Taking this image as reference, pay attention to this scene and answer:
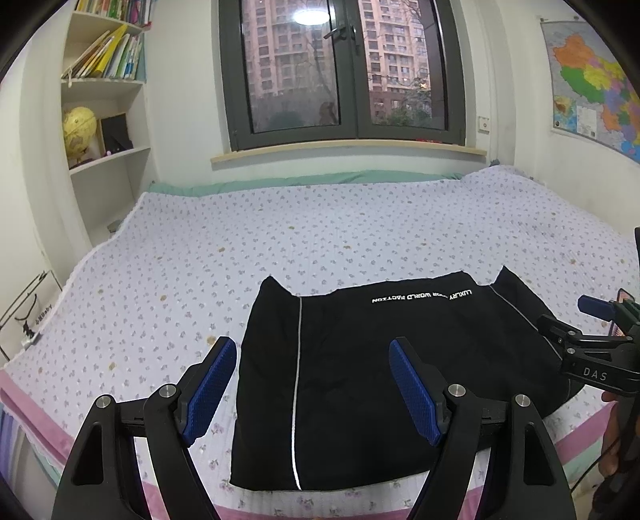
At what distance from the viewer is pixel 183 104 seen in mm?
962

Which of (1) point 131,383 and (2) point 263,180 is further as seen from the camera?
(2) point 263,180

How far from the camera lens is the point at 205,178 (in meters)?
1.179

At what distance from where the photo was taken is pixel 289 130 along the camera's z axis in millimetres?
1141

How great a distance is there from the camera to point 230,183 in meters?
1.177

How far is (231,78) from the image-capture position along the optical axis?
0.980 m

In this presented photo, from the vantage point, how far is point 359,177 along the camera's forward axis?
3.585ft

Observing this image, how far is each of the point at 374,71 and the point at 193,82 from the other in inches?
38.01

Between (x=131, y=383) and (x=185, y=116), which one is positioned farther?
(x=185, y=116)

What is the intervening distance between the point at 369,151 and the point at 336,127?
0.230 meters

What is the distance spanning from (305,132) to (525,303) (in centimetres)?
121.1

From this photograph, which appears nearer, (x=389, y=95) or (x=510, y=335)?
(x=510, y=335)

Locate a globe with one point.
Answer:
(79, 131)

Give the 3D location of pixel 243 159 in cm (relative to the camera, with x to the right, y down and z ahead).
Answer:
(-36.9, -57.2, 113.0)

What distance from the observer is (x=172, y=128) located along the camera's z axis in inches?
40.30

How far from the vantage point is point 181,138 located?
41.69 inches

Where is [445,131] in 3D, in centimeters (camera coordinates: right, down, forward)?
(71.3, -78.1, 107.5)

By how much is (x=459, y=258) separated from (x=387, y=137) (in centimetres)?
86.0
